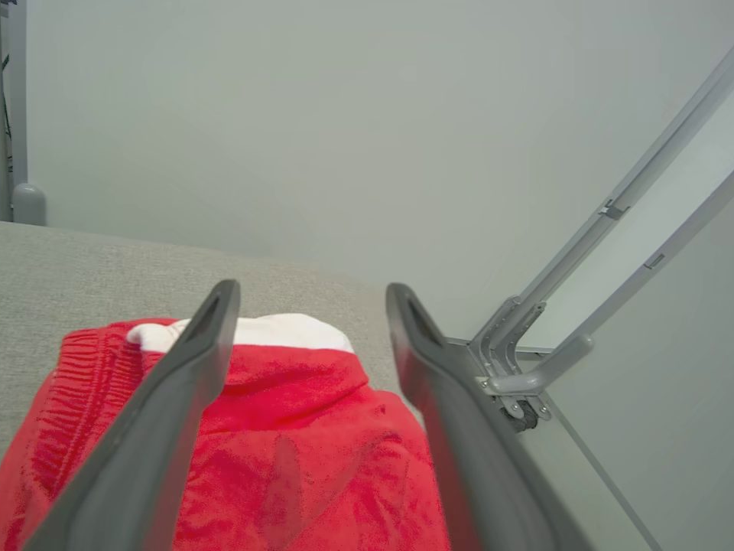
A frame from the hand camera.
point (408, 348) observed depth: 85 mm
nearer item, point (151, 297) vs point (168, 151): point (151, 297)
farther of point (321, 131) and point (514, 480): point (321, 131)
closer one (point (478, 44), point (97, 308)): point (97, 308)
point-to-point distance point (478, 44)–point (151, 297): 549 mm
